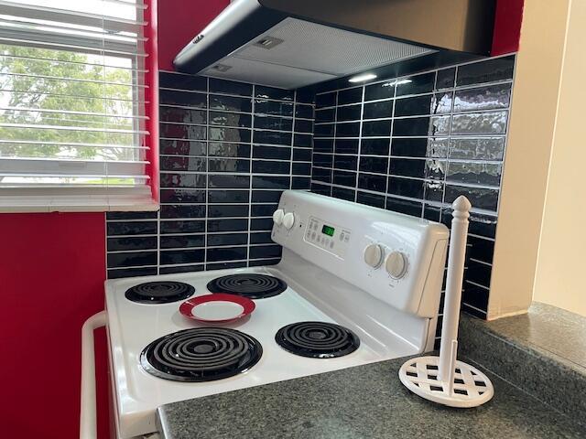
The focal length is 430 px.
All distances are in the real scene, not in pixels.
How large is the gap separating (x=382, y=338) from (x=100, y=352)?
34.6 inches

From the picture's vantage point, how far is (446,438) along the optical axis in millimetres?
607

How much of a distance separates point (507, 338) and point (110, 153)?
1189mm

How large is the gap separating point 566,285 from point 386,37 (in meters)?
0.84

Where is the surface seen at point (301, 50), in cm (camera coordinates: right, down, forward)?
(2, -35, 90)

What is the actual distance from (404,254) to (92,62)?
1.09 metres

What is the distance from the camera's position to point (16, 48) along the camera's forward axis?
122cm

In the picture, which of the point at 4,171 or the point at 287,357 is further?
the point at 4,171

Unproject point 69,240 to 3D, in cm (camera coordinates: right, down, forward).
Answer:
(-63, 6, 121)

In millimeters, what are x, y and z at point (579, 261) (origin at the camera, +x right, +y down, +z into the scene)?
(763, 111, 1144)

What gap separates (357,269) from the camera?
0.99 meters

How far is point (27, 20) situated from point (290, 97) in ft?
2.58

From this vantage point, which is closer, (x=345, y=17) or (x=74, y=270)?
(x=345, y=17)

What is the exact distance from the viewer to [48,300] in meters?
1.21

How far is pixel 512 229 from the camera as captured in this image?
85 centimetres

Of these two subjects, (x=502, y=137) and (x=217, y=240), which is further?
(x=217, y=240)

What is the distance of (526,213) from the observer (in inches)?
34.0

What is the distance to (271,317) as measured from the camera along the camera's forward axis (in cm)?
105

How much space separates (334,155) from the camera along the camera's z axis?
52.9 inches

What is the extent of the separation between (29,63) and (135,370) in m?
0.96

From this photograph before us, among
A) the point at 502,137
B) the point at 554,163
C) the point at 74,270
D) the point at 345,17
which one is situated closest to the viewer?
the point at 345,17

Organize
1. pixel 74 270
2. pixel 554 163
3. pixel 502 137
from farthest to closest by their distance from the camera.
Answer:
pixel 74 270 > pixel 554 163 > pixel 502 137

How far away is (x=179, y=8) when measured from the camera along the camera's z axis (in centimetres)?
123
